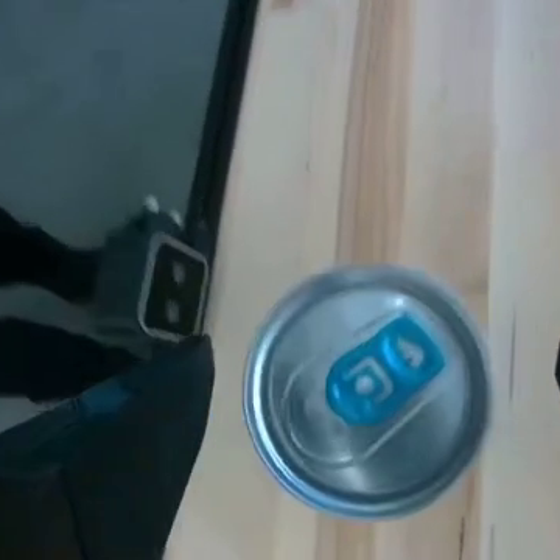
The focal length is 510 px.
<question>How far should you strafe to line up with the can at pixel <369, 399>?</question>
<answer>Left by 0.006 m</answer>
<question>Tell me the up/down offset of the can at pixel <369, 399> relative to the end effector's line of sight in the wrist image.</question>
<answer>Down by 0.006 m</answer>
